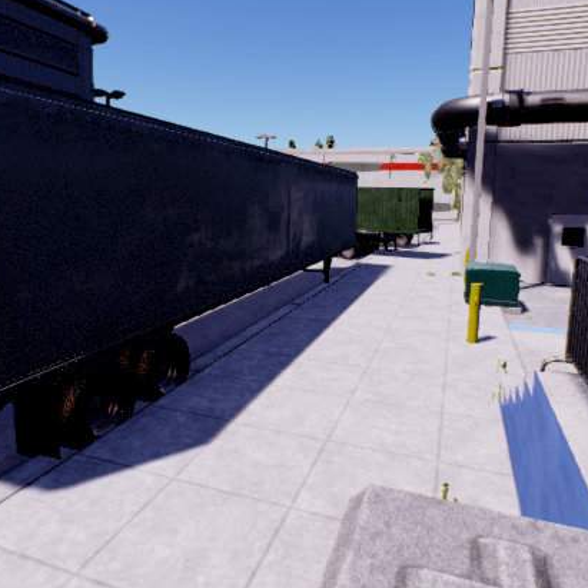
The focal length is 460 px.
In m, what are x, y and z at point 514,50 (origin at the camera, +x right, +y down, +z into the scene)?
(7.74, -8.56, 15.26)

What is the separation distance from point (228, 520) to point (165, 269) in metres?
3.40

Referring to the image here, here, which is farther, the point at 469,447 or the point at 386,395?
the point at 386,395

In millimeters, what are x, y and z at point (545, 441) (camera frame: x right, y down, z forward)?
(1838, 1057, 3389)

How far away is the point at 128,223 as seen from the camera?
5.57 meters

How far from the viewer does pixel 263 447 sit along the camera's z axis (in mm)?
5367

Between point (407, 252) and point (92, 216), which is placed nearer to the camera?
point (92, 216)

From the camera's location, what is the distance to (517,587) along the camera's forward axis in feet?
3.83

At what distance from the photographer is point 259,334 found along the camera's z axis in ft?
31.5

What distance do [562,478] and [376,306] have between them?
365 inches

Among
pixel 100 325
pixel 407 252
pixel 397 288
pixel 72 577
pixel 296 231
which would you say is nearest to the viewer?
pixel 72 577

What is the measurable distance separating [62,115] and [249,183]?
4.39 metres

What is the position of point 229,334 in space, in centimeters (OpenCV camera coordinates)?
(-144, 86, 1046)

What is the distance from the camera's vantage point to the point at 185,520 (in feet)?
13.8

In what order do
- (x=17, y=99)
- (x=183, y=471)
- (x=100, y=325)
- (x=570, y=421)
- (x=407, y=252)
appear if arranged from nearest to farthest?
(x=570, y=421) → (x=17, y=99) → (x=183, y=471) → (x=100, y=325) → (x=407, y=252)

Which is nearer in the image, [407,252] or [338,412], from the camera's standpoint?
[338,412]

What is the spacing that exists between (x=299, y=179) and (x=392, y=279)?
20.8 ft

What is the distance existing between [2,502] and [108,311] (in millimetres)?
2046

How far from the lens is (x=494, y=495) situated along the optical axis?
179 inches

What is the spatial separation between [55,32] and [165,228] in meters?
30.2

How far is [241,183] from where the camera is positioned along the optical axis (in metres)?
8.27

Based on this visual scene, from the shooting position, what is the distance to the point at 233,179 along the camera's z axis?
7987 millimetres

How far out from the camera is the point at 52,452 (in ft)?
16.6
